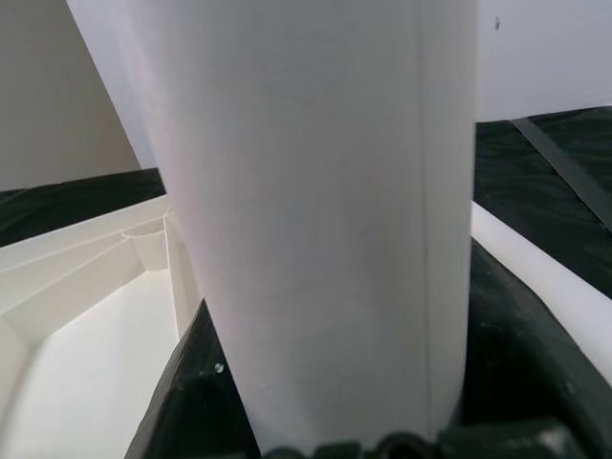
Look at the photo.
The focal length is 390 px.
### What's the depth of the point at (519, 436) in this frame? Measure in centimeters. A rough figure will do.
5 cm

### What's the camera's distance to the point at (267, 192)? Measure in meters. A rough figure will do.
0.06 m

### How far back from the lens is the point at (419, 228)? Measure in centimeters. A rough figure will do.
6 cm

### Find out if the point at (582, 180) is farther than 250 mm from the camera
Yes

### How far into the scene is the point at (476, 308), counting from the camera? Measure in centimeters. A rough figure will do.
6 cm

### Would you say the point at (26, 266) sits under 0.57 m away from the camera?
Yes

